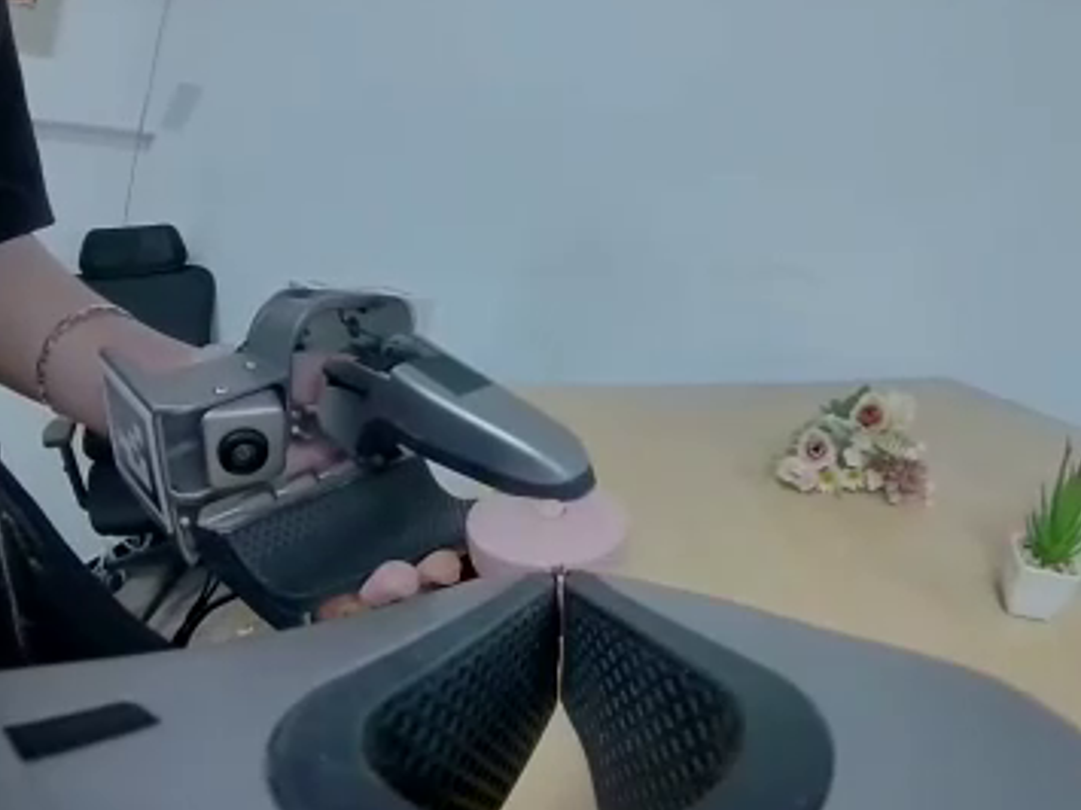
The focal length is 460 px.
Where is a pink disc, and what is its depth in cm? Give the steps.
Pixel: (546, 534)
Edges: (467, 537), (625, 525)
Apparent size = √((625 - 467)² + (537 - 525)²) = 158 px
Physical size ≈ 4.8 cm
Depth = focal length · physical size / apparent size = 460 · 4.8 / 158 = 14.0 cm
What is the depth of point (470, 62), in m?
1.048
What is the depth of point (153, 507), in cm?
13.4
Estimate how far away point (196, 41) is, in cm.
123.4
